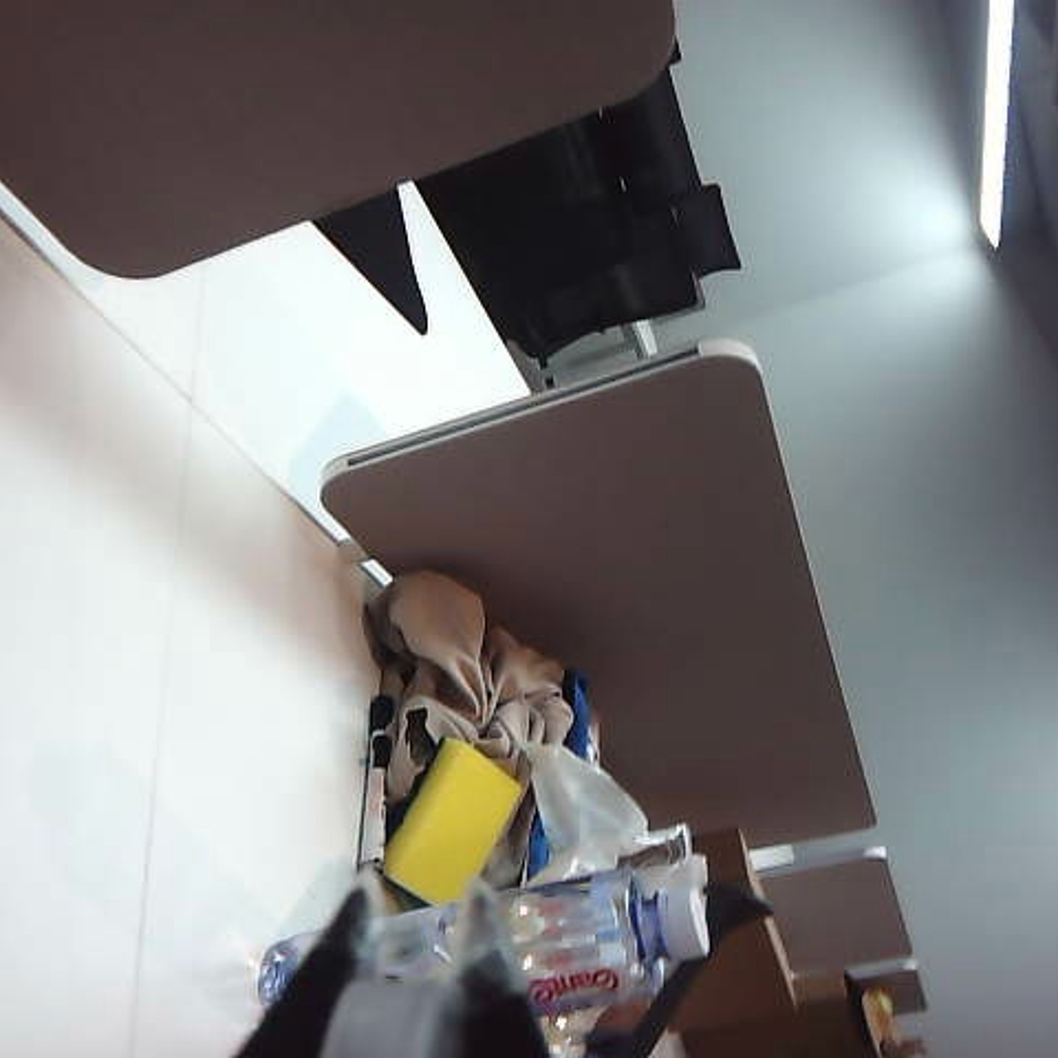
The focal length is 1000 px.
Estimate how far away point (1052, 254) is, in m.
5.66
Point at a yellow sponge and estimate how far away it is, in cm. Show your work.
Location: (459, 814)
Endpoints: (417, 893), (487, 758)
Size in pixels = sqrt((487 - 417)^2 + (893 - 758)^2) = 152 px
Physical size ≈ 10.2 cm
Depth = focal length * physical size / size in pixels = 1000 * 10.2 / 152 = 67.1 cm
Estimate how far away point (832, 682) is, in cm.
107.3
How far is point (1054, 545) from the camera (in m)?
4.94
